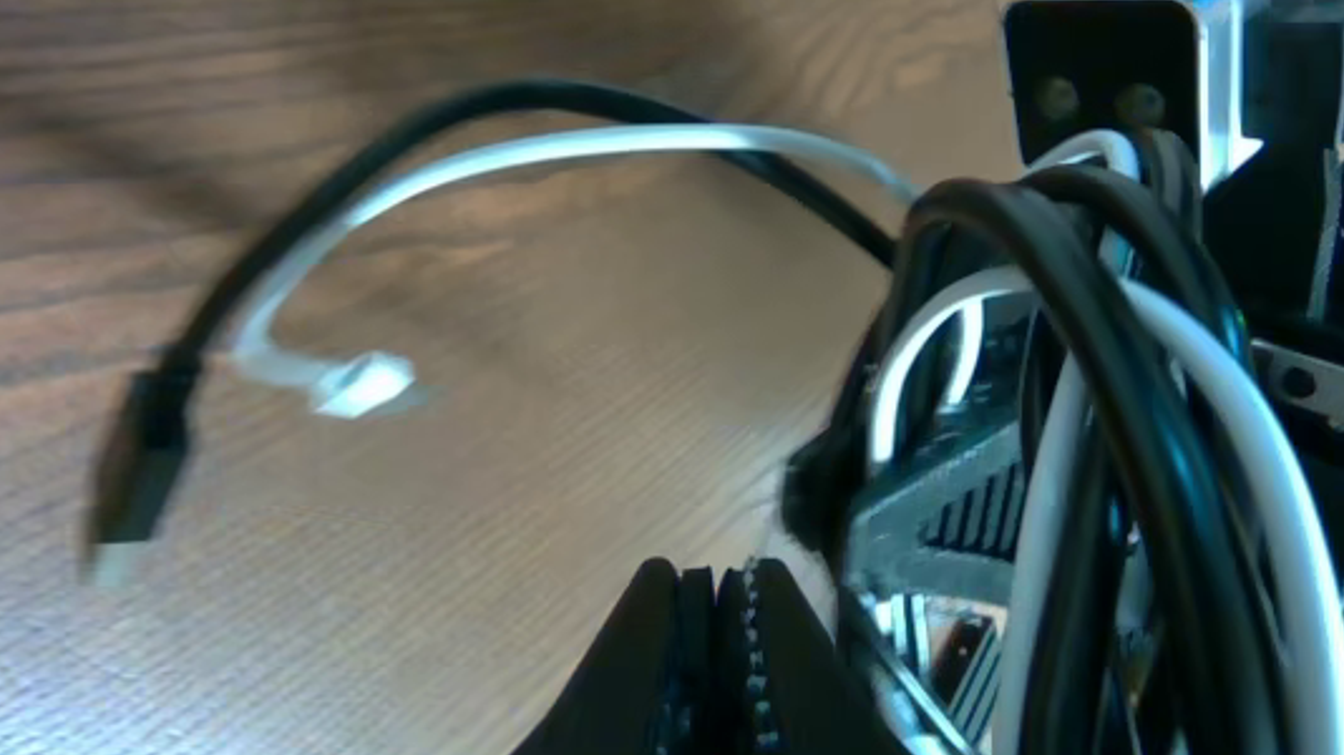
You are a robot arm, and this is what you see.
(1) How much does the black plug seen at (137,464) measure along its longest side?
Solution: 56 millimetres
